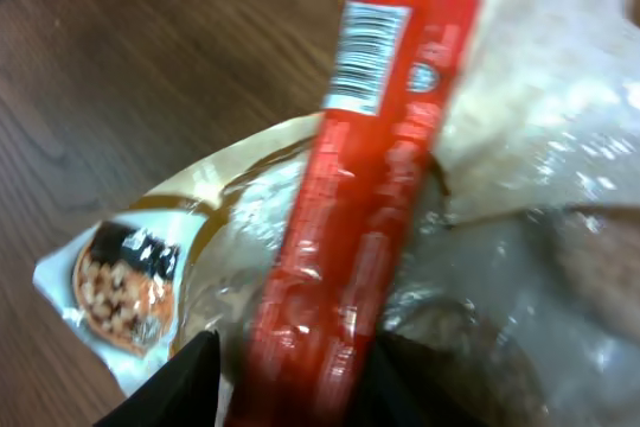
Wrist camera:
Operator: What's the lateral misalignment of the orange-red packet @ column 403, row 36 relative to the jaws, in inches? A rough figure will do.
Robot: 1 in to the right
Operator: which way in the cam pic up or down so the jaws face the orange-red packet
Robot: up
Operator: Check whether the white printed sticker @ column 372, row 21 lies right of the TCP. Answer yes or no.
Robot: yes
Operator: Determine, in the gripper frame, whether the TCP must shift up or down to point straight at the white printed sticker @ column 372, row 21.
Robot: up
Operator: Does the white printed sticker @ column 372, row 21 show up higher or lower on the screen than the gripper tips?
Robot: higher
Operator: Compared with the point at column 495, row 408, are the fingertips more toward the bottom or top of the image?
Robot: top
